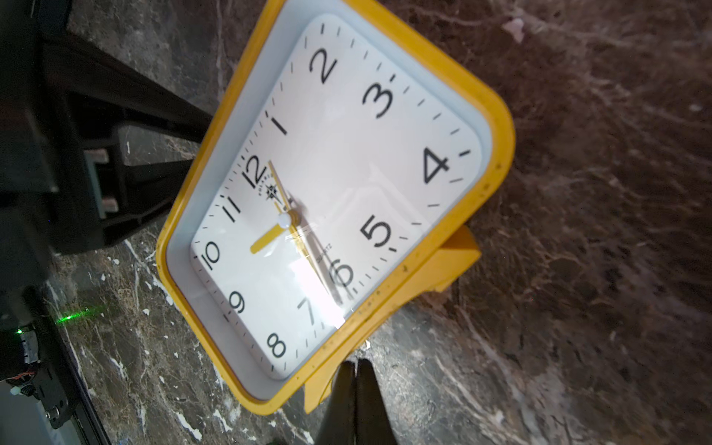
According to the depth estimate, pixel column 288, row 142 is 3.9in from the camera.
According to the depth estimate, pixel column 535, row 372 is 4.0in from the camera.
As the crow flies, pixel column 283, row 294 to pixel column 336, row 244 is 1.3in.
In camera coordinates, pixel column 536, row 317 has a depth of 3.9in.
